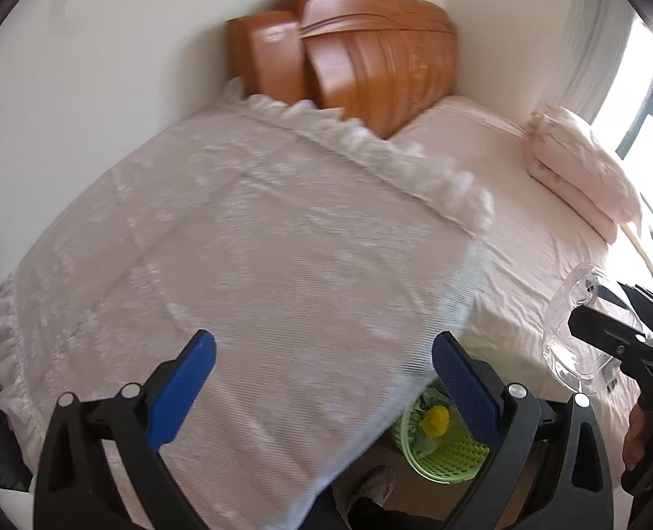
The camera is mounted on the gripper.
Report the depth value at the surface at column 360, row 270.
The depth of the surface at column 360, row 270 is 269 millimetres.
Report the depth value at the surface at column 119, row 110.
The depth of the surface at column 119, row 110 is 324 millimetres.
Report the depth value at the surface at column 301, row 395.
The depth of the surface at column 301, row 395 is 203 millimetres.
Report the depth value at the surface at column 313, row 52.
The depth of the surface at column 313, row 52 is 469 millimetres.
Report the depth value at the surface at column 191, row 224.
The depth of the surface at column 191, row 224 is 292 millimetres.
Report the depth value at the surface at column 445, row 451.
The depth of the surface at column 445, row 451 is 529 millimetres.
